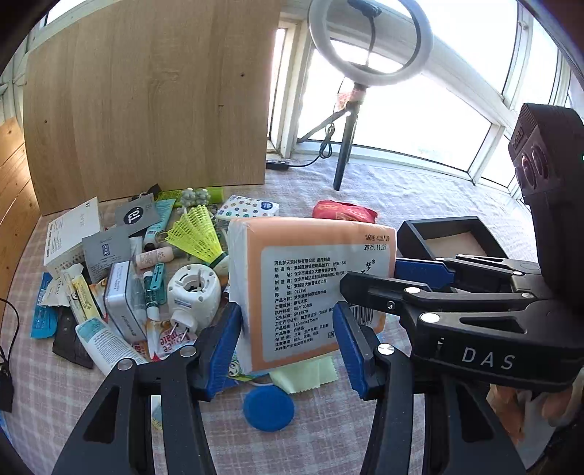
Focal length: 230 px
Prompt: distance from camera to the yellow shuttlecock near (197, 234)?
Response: Roughly 227 millimetres.

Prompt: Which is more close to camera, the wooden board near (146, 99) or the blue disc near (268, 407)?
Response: The blue disc.

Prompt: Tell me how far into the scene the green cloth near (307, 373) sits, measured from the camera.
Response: Roughly 214 millimetres.

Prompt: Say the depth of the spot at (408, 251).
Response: Roughly 339 millimetres.

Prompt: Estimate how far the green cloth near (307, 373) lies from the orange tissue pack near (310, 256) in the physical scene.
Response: Roughly 163 millimetres.

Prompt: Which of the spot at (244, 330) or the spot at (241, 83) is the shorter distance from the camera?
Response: The spot at (244, 330).

